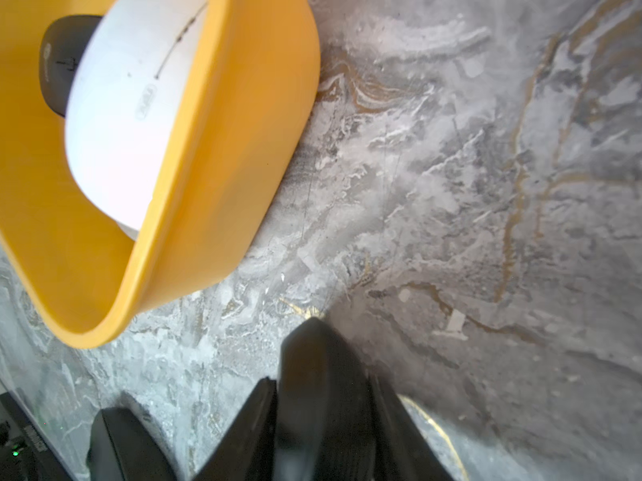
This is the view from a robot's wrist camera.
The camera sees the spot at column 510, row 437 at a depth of 9.3 cm.
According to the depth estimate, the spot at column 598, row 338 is 8.1 cm from the camera.
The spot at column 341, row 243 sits 11.7 cm from the camera.
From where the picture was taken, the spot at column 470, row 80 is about 9.1 cm away.
